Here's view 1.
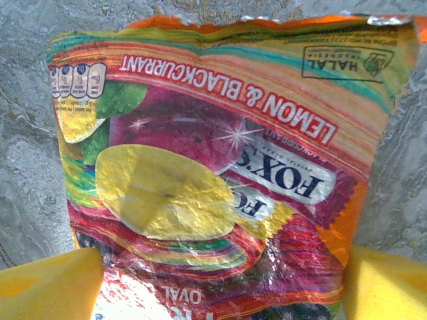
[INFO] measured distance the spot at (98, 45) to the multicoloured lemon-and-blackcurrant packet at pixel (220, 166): 0.055 meters
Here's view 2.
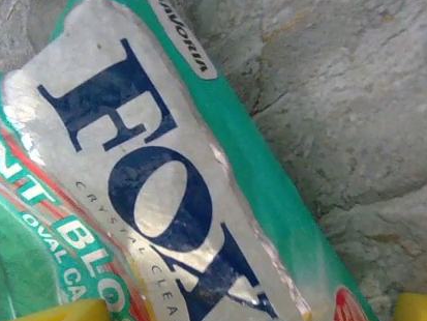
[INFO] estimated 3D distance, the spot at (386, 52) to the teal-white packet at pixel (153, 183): 0.054 meters
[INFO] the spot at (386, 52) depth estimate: 0.081 meters
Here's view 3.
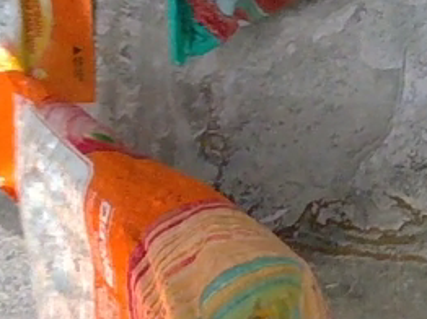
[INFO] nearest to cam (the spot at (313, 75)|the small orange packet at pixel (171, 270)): The small orange packet at pixel (171, 270)
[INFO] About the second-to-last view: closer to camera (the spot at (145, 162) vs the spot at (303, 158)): The spot at (145, 162)
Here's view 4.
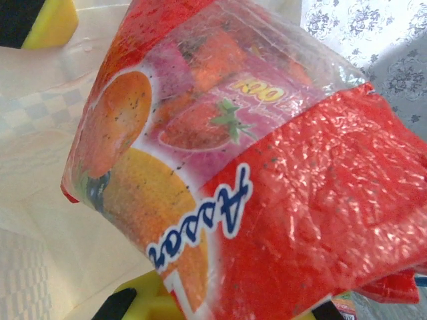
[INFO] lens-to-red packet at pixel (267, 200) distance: 0.054 meters
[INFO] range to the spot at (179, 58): 0.075 meters
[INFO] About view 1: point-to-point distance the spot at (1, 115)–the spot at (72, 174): 0.096 meters
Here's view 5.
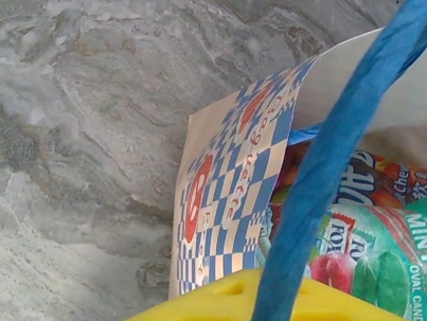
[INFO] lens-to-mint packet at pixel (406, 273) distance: 0.213 meters
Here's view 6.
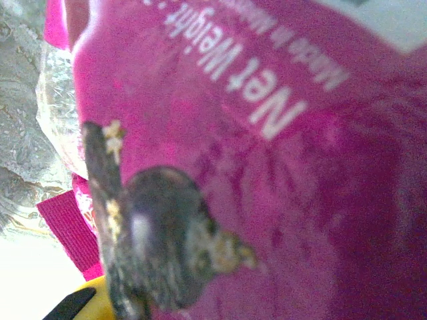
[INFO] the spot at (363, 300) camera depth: 0.035 meters
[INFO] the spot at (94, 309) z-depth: 0.056 meters
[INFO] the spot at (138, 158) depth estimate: 0.046 meters
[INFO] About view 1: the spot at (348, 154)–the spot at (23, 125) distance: 0.164 meters
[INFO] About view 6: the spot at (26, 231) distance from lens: 0.235 meters
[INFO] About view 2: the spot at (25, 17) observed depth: 0.143 meters
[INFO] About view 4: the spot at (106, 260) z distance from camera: 0.341 meters
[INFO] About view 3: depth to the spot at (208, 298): 0.087 meters
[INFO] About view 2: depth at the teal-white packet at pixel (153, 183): 0.074 meters
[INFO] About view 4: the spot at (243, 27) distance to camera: 0.076 meters
